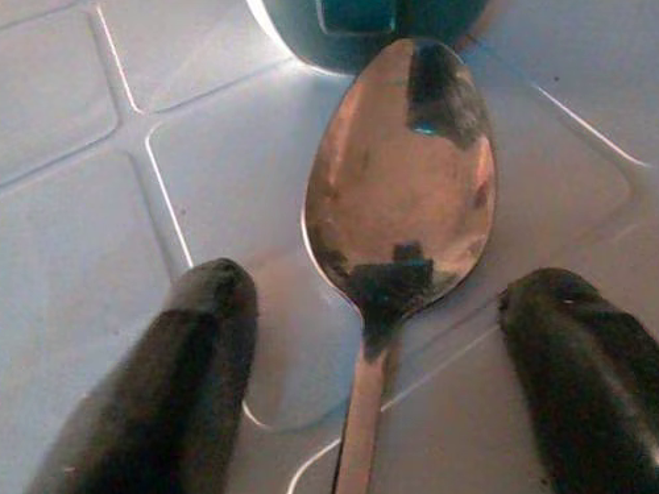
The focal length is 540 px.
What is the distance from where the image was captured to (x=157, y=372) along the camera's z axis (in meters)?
0.067

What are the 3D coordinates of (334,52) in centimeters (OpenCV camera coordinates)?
(0.1, -5.0, 13.7)

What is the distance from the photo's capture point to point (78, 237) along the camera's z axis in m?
0.127

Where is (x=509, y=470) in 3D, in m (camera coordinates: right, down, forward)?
(0.030, 0.037, 0.088)

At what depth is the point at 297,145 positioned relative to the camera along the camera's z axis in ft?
0.451

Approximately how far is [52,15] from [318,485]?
0.185 meters

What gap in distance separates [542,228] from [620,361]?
0.170 feet

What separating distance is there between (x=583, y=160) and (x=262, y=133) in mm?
80

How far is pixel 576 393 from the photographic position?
74 millimetres

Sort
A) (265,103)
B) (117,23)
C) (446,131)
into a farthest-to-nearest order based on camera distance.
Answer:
(117,23) > (265,103) > (446,131)

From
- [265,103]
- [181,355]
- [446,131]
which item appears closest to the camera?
[181,355]

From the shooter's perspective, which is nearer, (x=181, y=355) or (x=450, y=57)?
(x=181, y=355)

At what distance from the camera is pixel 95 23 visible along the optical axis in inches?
7.27

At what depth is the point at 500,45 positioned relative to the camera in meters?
0.154

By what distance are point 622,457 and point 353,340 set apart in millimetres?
51

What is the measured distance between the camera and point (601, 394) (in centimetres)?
6.8

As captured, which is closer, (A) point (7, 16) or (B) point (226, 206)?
(B) point (226, 206)

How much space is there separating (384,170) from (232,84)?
0.066 meters

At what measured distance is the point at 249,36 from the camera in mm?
168

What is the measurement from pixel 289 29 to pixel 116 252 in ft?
0.229

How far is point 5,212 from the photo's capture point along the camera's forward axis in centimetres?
13.5

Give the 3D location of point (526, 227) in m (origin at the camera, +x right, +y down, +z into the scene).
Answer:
(0.043, -0.004, 0.116)

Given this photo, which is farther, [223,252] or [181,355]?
[223,252]
